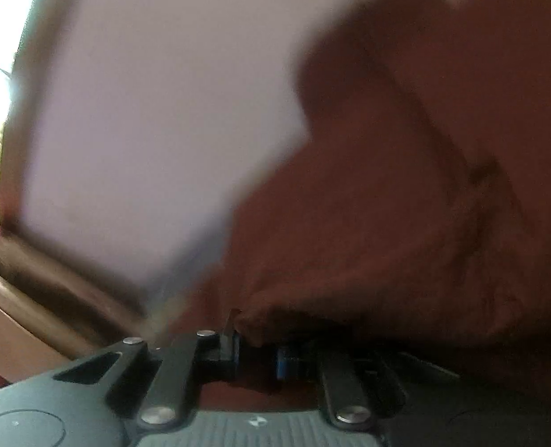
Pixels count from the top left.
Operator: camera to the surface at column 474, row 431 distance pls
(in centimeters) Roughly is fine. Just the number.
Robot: 4
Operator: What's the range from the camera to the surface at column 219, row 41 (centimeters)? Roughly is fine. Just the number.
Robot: 31
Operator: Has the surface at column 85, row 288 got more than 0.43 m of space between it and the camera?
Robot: yes
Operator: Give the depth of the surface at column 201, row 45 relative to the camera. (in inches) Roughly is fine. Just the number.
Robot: 12
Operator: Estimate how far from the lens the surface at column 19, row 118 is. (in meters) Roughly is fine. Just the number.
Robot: 0.35
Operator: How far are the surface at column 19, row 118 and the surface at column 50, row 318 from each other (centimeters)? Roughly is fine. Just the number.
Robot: 36
